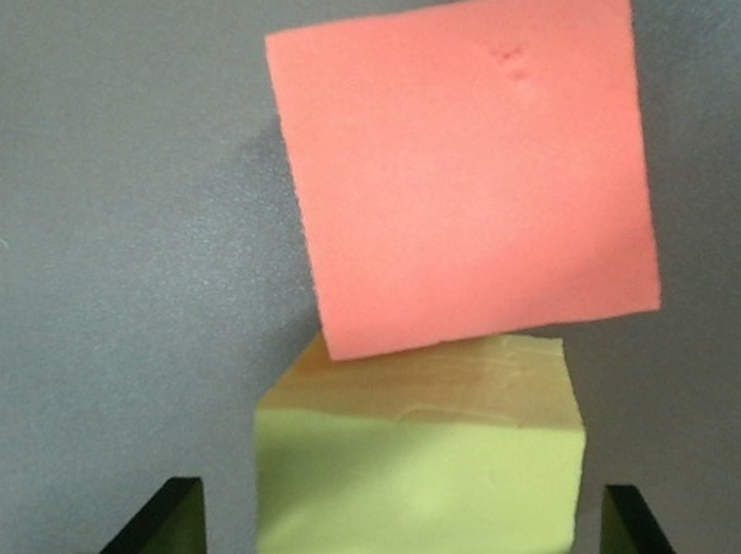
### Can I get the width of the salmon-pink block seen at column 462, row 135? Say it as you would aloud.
Sixty-one millimetres

